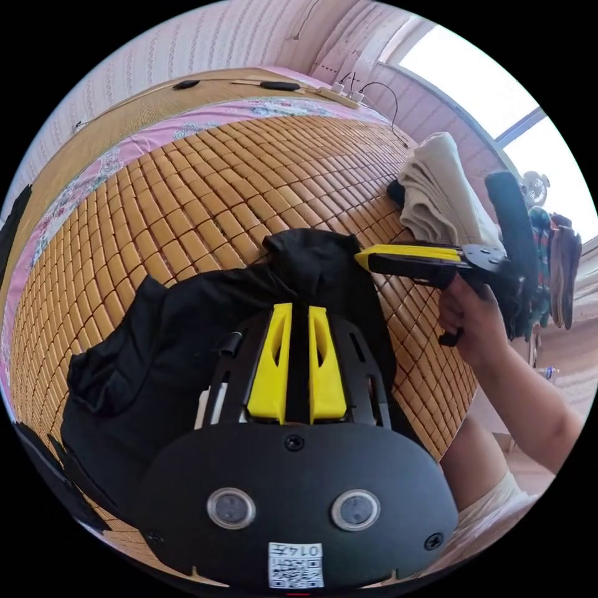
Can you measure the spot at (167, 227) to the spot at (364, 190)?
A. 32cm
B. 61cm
A
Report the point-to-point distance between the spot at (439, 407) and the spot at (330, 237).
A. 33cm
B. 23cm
A
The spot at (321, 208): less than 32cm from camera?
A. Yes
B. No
A
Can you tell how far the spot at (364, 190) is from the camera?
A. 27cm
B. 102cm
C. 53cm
A
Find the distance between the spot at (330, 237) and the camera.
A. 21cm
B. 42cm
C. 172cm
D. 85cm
A
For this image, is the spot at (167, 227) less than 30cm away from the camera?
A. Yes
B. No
A
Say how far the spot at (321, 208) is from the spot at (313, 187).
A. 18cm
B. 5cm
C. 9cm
B
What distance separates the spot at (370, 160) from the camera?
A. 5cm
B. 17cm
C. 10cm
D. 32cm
D
